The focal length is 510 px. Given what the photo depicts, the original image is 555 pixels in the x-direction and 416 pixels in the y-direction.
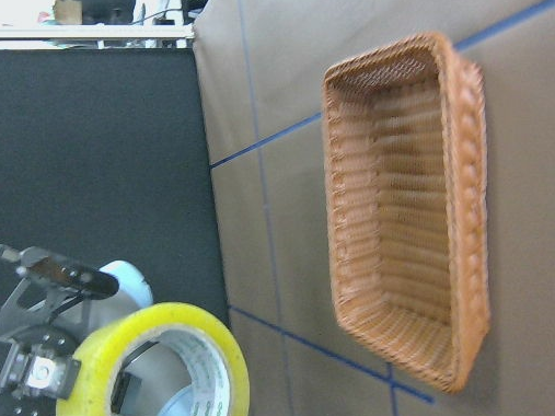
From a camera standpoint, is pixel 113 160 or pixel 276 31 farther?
pixel 113 160

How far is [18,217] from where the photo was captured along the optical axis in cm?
129.2

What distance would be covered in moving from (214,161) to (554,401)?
1.090 m

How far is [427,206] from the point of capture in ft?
1.913

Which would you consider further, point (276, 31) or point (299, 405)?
point (299, 405)

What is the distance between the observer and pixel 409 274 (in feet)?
2.058

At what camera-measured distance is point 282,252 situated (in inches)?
40.44

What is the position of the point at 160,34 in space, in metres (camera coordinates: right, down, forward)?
(-0.322, -0.477, 1.386)

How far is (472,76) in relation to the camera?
18.96 inches

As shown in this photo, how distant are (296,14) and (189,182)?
0.711m

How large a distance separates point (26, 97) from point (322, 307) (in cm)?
95.1

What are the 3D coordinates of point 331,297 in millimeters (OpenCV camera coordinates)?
(90, 150, 855)

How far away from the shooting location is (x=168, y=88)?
4.701ft

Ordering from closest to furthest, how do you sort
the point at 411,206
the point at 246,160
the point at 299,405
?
1. the point at 411,206
2. the point at 299,405
3. the point at 246,160

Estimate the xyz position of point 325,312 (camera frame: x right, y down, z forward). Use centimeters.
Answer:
(8.3, 18.1, 88.0)

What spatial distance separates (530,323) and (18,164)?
123.5 centimetres

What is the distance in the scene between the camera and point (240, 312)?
1.369 metres

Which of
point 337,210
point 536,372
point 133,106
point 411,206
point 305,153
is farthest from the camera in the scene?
point 133,106

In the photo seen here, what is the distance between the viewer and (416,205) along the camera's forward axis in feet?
1.972

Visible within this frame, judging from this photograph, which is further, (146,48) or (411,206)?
(146,48)

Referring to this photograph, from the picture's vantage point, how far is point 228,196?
4.350 ft

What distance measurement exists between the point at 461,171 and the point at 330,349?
0.506 meters

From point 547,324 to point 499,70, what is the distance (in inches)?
9.38
